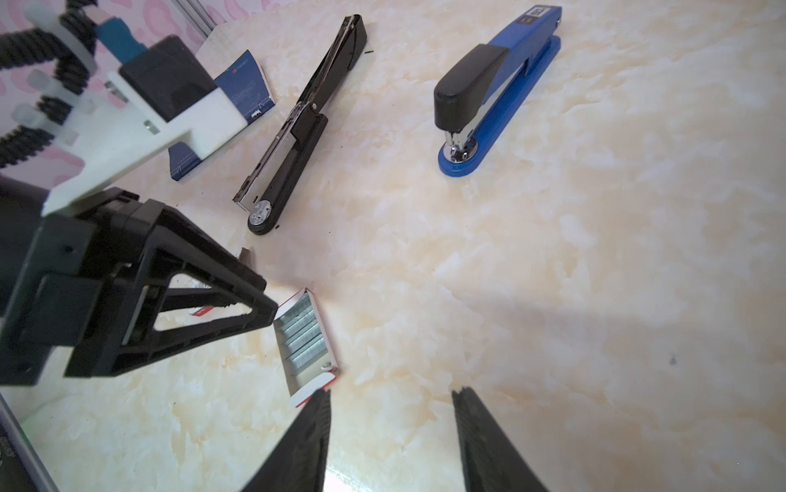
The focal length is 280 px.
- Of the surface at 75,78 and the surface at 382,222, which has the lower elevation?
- The surface at 382,222.
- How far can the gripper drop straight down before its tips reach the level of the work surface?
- Around 97 millimeters.
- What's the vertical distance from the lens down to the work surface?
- Around 197 millimeters.
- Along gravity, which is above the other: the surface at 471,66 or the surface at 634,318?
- The surface at 471,66.
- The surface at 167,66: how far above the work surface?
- Around 157 millimeters.
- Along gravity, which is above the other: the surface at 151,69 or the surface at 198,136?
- The surface at 151,69.
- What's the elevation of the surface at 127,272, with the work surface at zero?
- Around 130 millimeters.
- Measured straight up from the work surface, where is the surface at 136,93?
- Around 159 millimeters.
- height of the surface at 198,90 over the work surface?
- Around 145 millimeters.
